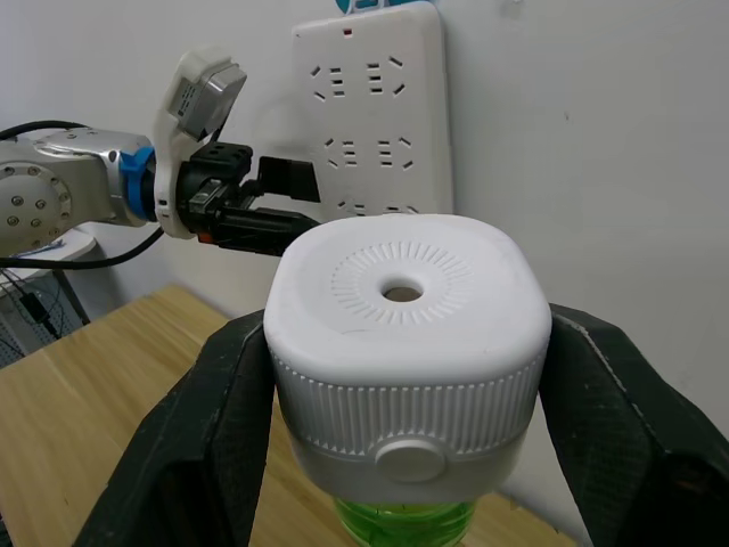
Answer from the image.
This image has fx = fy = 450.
From this vantage point, how far off is the point at (x=628, y=408)?
[A] 10 centimetres [B] 4 centimetres [C] 6 centimetres [D] 15 centimetres
C
From this vantage point, how far off is the point at (x=589, y=492)?
[A] 7 centimetres [B] 4 centimetres
A
From this vantage point, how far off is the point at (x=261, y=313)?
[A] 5 centimetres [B] 9 centimetres
B
